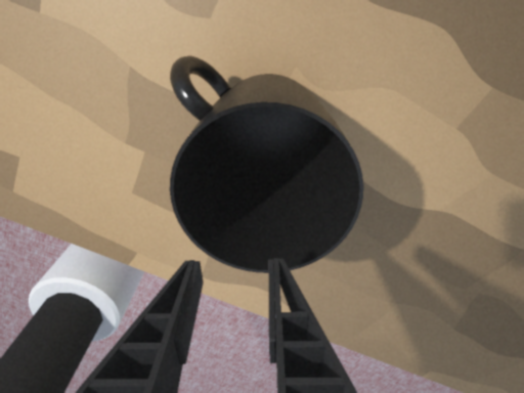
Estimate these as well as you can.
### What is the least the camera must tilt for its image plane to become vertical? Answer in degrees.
approximately 61 degrees

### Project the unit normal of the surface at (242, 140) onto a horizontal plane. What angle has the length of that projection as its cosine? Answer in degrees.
approximately 90 degrees

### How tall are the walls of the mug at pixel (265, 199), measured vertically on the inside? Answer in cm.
approximately 10 centimeters

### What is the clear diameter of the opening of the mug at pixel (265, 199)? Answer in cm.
approximately 9 centimeters

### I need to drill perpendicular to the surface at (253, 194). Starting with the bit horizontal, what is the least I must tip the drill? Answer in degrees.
approximately 4 degrees

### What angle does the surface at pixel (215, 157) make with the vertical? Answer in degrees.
approximately 5 degrees

